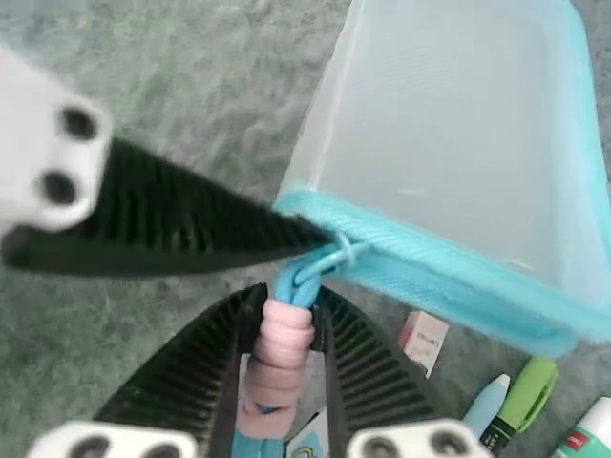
Measured from the camera, the spot at column 176, row 99 sits behind the spot at column 210, row 436 by 6 in.
From where the picture was taken, the spot at column 257, row 294 is about 5 in away.
The z-distance from the camera to the pen @ column 488, row 401 is 8 in.
The distance between the lens and the spot at column 382, row 354 is 4 in.
The estimated distance from the pen @ column 488, row 401 to the spot at column 210, row 436 is 7 in.
The distance between the lens and the spot at column 145, row 90 is 9 in.
In this image, the depth of the spot at column 206, row 428 is roughly 3 in.
The depth of the spot at column 494, row 435 is 8 in.
